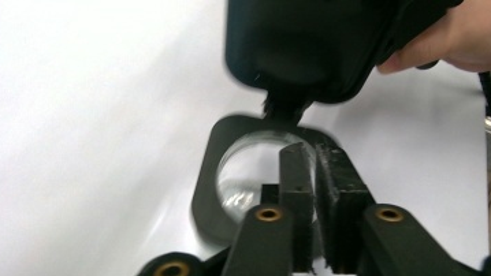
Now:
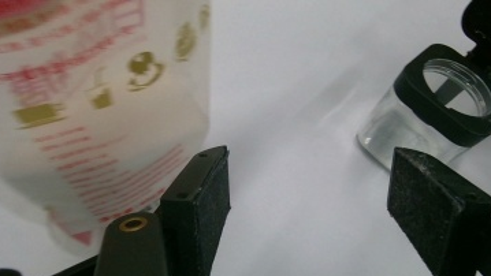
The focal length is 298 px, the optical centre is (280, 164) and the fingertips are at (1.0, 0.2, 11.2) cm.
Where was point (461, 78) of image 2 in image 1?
[278, 143]
